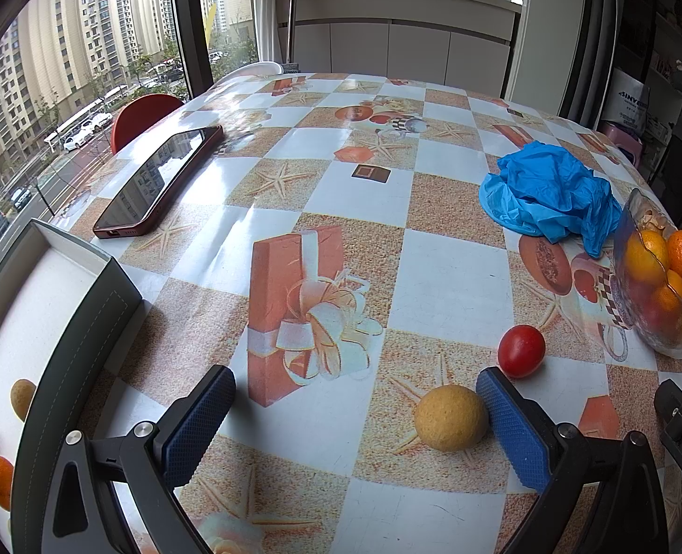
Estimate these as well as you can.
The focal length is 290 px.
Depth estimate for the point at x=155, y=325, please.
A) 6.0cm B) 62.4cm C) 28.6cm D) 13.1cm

D

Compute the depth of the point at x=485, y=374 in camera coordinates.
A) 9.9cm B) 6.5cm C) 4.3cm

A

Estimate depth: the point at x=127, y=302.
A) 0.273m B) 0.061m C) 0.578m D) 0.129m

D

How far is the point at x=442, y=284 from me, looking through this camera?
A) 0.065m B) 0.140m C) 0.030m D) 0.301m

B

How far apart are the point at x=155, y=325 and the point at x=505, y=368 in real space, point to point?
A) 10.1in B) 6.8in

B

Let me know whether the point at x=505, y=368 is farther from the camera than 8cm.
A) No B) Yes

B

